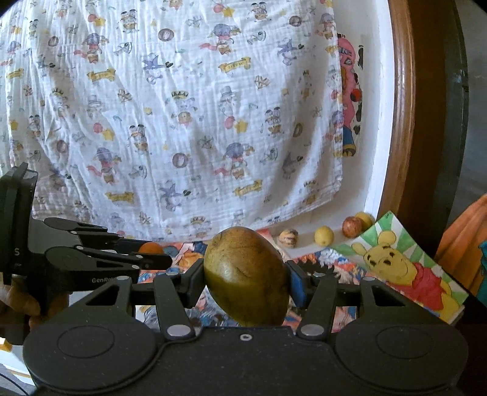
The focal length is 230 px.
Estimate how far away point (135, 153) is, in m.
0.455
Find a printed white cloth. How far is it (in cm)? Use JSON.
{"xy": [173, 120], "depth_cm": 44.6}
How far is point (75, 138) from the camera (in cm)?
40.2
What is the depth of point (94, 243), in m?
0.215
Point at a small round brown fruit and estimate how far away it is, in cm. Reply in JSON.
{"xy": [352, 224], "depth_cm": 64.3}
